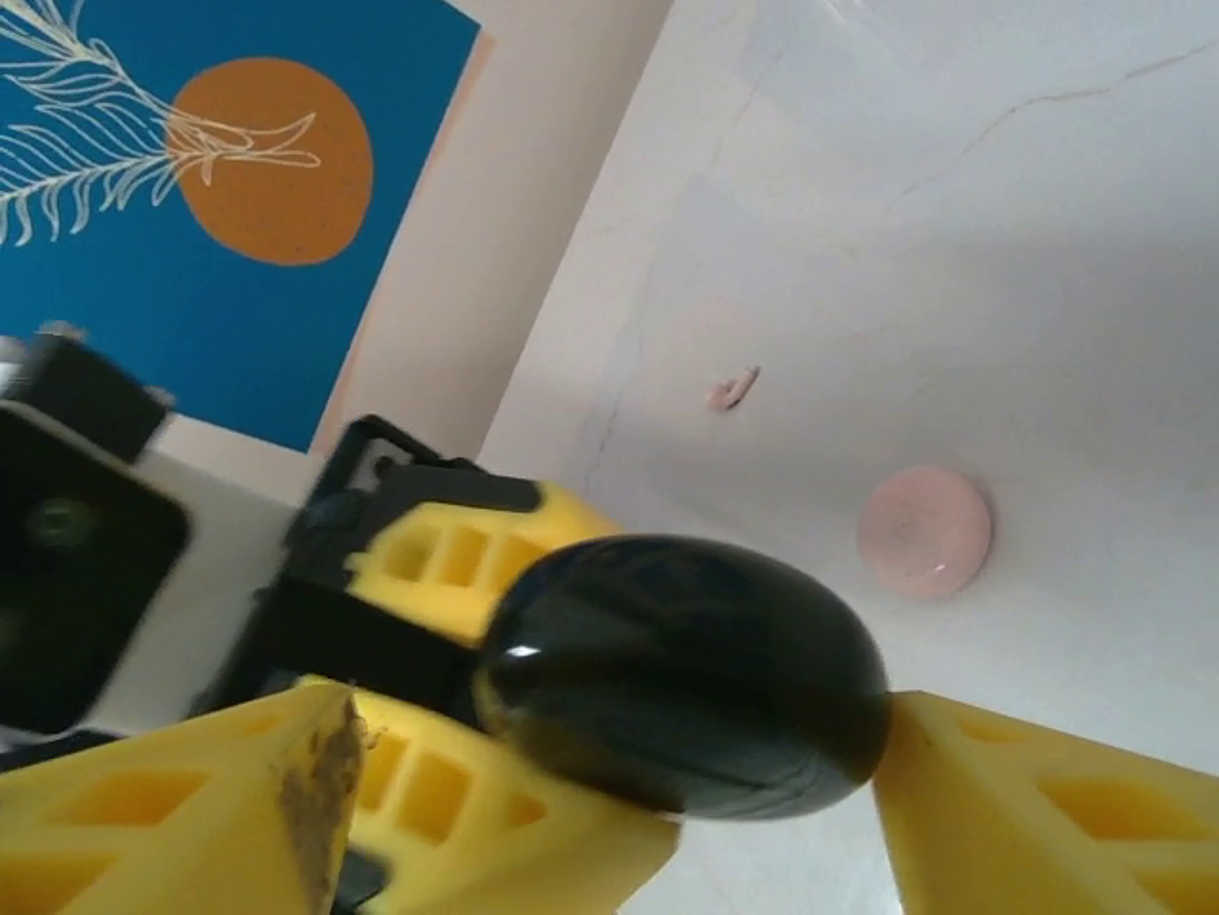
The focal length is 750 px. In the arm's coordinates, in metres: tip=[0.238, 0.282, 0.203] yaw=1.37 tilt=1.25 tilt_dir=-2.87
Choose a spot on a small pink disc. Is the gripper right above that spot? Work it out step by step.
Small pink disc: at (924, 525)
Spot straight below the gripper: (616, 725)
Gap right in the picture ≈ -0.051 m, ignoring height (the point only appears right of the landing spot because of the viewpoint)
Gap up in the picture ≈ 0.099 m
Picture right, in the arm's axes = (cos(yaw), sin(yaw)) = (cos(1.37), sin(1.37)) = (0.199, 0.980)
Picture up, in the arm's axes = (-sin(yaw), cos(yaw)) = (-0.980, 0.199)
Move = gap right × picture right + gap up × picture up = -0.051 × (0.199, 0.980) + 0.099 × (-0.980, 0.199) = (-0.107, -0.030) m
Goal = tip + move = (0.238, 0.282) + (-0.107, -0.030) = (0.131, 0.252) m
Length of the move = √((-0.107)² + (-0.030)²) = 0.111 m
Lined up (within 0.02 m)? 0.111 ≥ 0.02, so no
